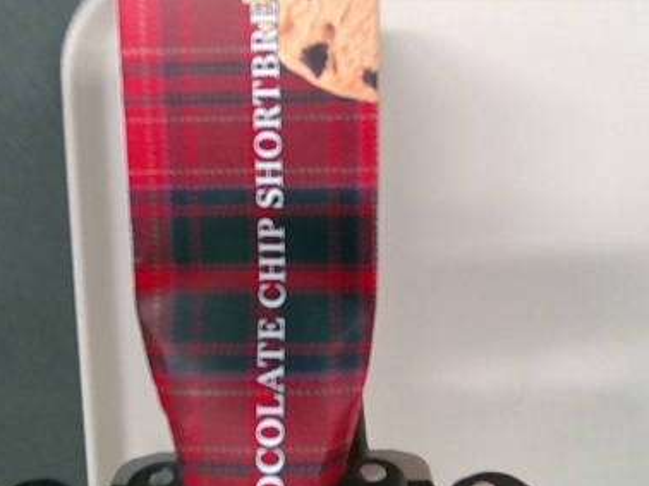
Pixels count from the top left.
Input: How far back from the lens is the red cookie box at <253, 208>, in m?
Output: 0.096 meters
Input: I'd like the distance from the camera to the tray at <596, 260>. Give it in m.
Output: 0.236 meters
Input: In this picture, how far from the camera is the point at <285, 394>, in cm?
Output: 10.2 centimeters
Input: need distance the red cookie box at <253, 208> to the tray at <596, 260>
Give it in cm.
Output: 17.6 centimeters
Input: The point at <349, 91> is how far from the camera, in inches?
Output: 3.6 inches
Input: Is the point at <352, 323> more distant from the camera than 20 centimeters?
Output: no
